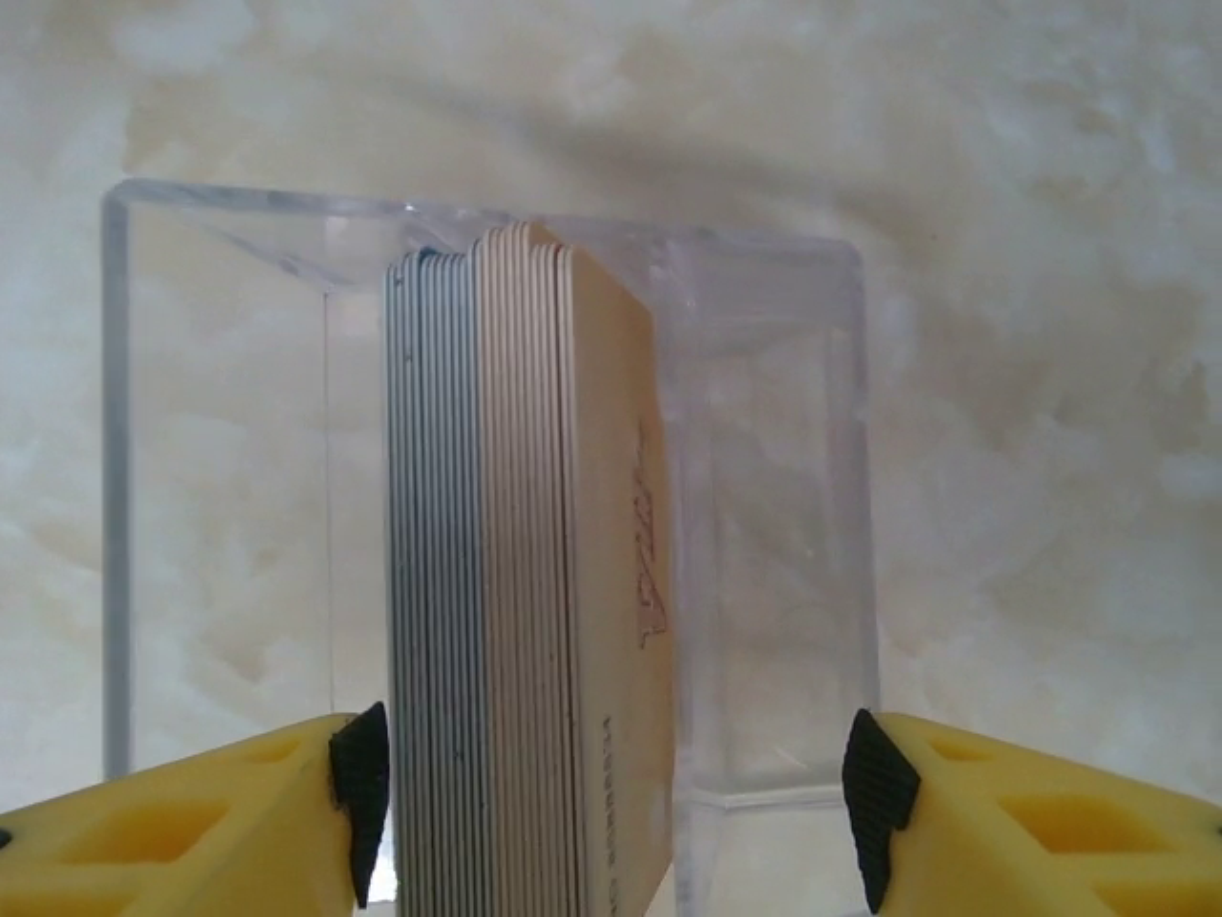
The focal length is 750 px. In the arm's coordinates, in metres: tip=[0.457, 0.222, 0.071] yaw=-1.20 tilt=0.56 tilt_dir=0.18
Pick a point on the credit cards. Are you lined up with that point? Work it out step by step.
Credit cards: at (526, 574)
Where the gripper would land: (616, 750)
Error right in the picture ≈ -0.012 m
Error up in the picture ≈ 0.023 m
Picture right, in the arm's axes = (cos(yaw), sin(yaw)) = (cos(-1.20), sin(-1.20)) = (0.362, -0.932)
Picture up, in the arm's axes = (-sin(yaw), cos(yaw)) = (0.932, 0.362)
Move = error right × picture right + error up × picture up = -0.012 × (0.362, -0.932) + 0.023 × (0.932, 0.362) = (0.017, 0.020) m
New position = tip + move = (0.457, 0.222) + (0.017, 0.020) = (0.474, 0.242) m
Distance to move = √(0.017² + 0.020²) = 0.026 m
Lined up (within 0.02 m)? 0.026 ≥ 0.02, so no
